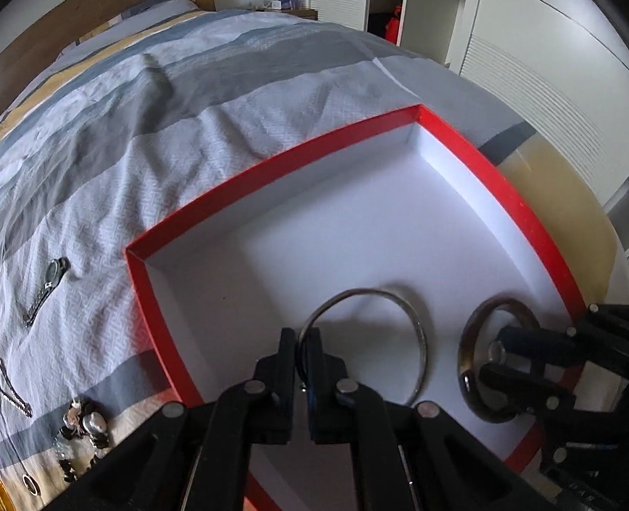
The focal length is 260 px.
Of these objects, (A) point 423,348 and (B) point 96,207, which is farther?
(B) point 96,207

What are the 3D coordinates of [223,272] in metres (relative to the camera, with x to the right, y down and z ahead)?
(-0.049, 0.009, 0.136)

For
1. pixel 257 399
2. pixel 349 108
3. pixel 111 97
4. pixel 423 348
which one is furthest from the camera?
pixel 111 97

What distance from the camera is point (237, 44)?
0.327 metres

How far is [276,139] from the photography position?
7.27 inches

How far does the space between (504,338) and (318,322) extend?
0.372ft

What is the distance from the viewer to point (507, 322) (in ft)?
0.425

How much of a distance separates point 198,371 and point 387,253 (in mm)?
118

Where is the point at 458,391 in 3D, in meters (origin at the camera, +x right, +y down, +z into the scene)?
(0.079, 0.072, 0.113)

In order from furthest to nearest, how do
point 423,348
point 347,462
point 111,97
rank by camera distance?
point 111,97
point 423,348
point 347,462

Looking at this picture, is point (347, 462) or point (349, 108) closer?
point (347, 462)

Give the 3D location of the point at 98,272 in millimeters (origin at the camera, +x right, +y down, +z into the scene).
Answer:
(-144, 10, 133)

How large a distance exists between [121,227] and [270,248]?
11.1 centimetres

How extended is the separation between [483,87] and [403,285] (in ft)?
3.445

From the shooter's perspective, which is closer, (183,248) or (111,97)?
(183,248)

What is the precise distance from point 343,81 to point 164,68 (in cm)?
30.8

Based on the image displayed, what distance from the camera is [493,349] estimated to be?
0.123m

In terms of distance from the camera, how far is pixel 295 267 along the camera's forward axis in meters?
0.140

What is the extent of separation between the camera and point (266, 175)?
13.0 cm

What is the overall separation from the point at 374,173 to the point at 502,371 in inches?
5.61

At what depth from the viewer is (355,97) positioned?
0.216m

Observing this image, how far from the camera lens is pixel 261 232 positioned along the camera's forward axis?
0.146 metres

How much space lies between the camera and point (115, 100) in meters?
0.252
